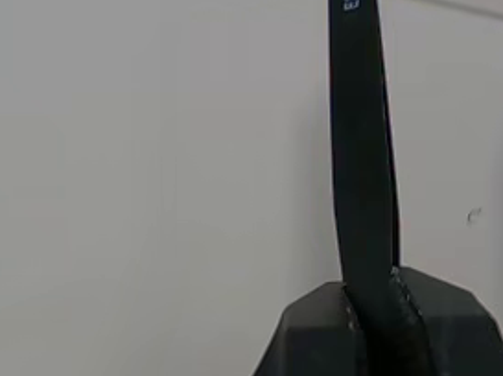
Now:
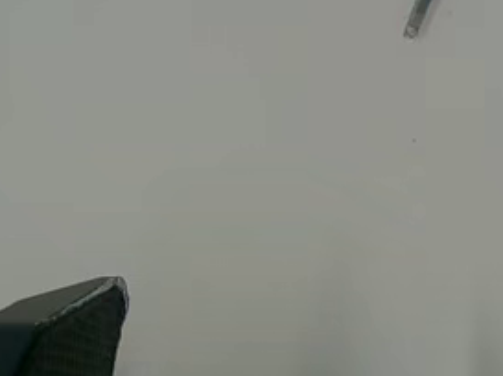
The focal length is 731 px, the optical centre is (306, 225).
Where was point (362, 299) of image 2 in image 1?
out of view
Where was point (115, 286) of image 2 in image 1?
on the gripper
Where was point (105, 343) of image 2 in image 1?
on the gripper
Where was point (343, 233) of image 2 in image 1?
out of view
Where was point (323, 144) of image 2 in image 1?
out of view
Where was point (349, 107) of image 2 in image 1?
out of view
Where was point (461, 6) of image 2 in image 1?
out of view
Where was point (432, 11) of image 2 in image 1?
out of view
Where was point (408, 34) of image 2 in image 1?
out of view
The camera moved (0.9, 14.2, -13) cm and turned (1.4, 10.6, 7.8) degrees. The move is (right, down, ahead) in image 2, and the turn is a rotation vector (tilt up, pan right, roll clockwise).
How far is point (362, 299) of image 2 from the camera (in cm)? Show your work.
In image 1: out of view, so can't triangulate
Depth by eye: about 15.6 cm
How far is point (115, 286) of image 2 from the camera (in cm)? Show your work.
In image 1: it moves with the camera, so can't triangulate
Depth by eye: about 9.8 cm
